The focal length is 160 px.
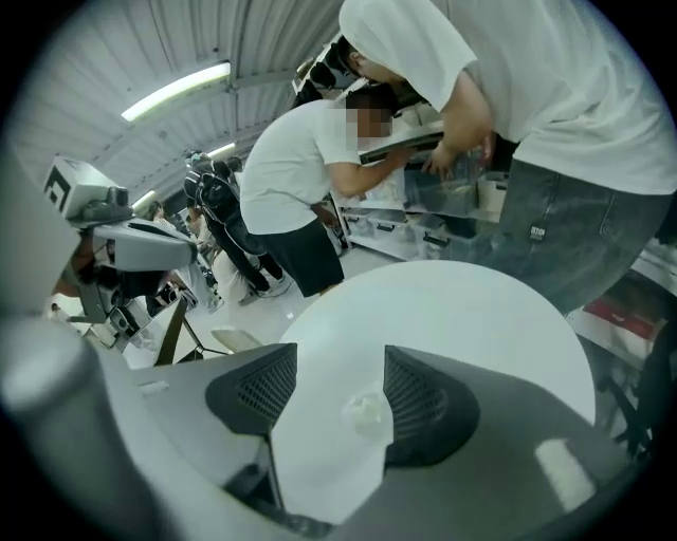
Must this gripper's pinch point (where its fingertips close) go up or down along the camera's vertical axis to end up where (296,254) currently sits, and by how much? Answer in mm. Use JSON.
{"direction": "up", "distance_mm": 106}

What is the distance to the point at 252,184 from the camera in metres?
0.527

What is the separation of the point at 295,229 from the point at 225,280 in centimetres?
145.3

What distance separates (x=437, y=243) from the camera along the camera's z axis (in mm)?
809

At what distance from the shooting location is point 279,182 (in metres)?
0.524

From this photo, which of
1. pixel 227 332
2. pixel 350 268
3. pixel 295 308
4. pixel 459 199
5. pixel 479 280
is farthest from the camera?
pixel 350 268

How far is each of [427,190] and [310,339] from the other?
89.0cm

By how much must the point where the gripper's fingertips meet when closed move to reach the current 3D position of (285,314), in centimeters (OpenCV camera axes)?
(-48.9, 37.9, 126.1)

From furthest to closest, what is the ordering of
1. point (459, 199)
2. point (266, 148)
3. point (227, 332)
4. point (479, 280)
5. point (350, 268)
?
1. point (350, 268)
2. point (459, 199)
3. point (266, 148)
4. point (227, 332)
5. point (479, 280)

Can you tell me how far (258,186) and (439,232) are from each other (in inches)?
35.80

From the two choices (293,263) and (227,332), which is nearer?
(227,332)

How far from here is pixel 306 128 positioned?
43.1cm

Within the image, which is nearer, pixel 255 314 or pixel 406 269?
pixel 406 269

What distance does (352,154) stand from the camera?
18.08 inches

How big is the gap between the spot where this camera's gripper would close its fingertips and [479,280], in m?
0.324

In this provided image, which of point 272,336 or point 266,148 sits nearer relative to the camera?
point 266,148

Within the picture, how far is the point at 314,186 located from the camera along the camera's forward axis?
585mm

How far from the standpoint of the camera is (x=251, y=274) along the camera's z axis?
1589 millimetres

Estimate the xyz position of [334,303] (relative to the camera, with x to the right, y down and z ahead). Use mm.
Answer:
(-11, 79, 332)

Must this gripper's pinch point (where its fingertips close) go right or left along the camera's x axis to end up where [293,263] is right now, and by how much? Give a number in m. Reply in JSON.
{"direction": "left", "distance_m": 0.195}

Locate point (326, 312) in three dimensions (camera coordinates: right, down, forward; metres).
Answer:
(-0.028, 0.095, 0.322)

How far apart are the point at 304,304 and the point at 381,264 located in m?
0.818

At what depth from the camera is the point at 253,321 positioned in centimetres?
141.6

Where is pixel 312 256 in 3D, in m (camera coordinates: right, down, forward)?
(-0.116, -0.045, 0.669)

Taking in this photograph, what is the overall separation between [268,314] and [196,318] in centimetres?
154.1

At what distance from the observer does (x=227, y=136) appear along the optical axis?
277.0cm

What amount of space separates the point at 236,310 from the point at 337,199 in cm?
175.7
